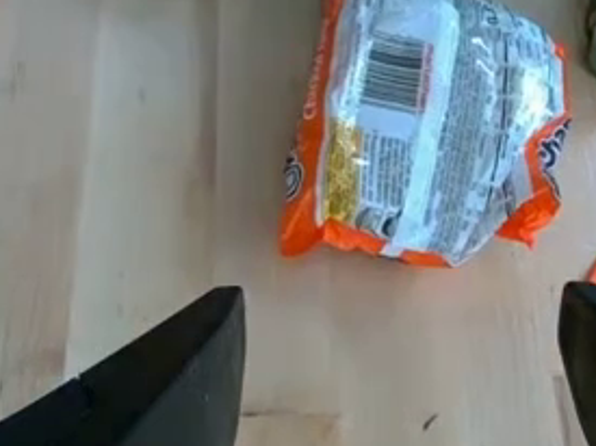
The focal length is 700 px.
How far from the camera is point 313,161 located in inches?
9.63

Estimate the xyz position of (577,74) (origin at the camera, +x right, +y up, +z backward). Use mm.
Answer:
(136, 72, -331)

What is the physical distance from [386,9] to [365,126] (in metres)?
0.050

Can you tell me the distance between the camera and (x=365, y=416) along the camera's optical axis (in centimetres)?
24.6

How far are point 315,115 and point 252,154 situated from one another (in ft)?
0.110

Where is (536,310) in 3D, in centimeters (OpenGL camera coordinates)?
(9.6, -3.5, -27.8)

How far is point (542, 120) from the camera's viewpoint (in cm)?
26.3

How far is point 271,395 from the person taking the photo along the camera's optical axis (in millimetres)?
241

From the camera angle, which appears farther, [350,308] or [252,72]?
[252,72]

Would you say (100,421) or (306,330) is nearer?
(100,421)

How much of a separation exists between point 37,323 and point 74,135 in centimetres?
6.9

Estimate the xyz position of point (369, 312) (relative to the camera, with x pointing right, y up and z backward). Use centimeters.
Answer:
(2.7, -3.3, -26.1)

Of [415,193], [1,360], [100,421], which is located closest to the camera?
[100,421]

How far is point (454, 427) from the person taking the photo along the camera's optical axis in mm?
252

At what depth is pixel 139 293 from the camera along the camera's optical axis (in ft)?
0.800

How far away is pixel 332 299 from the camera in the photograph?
0.259 metres

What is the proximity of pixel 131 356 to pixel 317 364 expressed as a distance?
172 mm

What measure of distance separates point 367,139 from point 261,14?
0.086 metres

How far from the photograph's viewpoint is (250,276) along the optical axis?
0.255m

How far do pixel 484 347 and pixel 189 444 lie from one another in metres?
0.205

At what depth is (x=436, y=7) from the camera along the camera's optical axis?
0.272 metres

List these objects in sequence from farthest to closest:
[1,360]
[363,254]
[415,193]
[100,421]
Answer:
1. [363,254]
2. [415,193]
3. [1,360]
4. [100,421]
